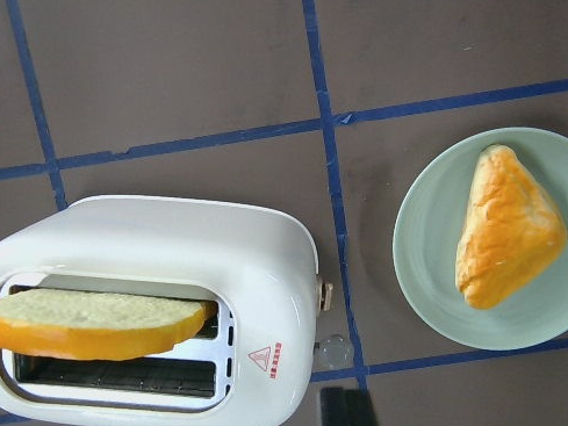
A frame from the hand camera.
* **3D distance between the spot at pixel (59,15) and the spot at pixel (387,405):** 46 centimeters
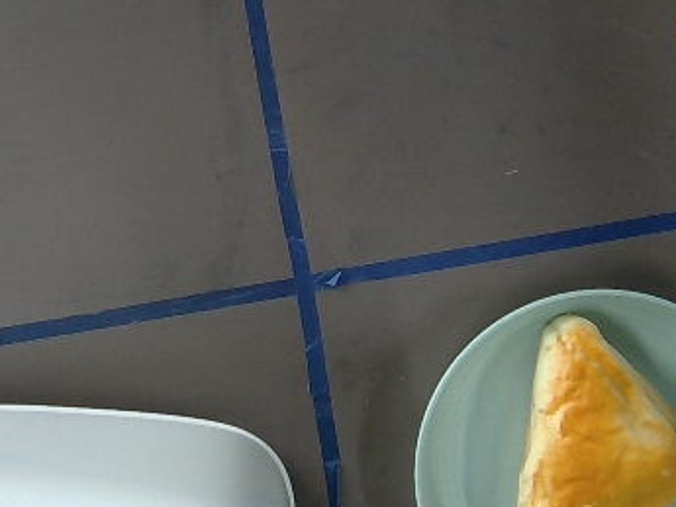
* **3D distance between the spot at pixel (610,308) and the spot at pixel (649,439):** 7 centimeters
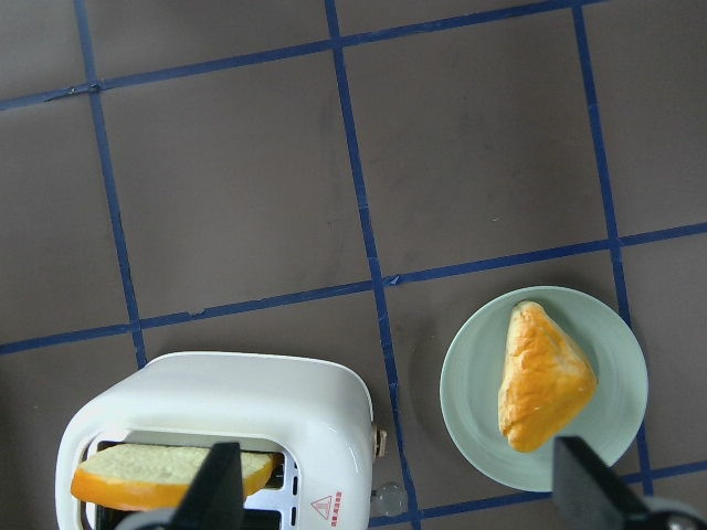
* **3D distance between the spot at pixel (510,415) and the spot at pixel (450,226):** 19 centimeters
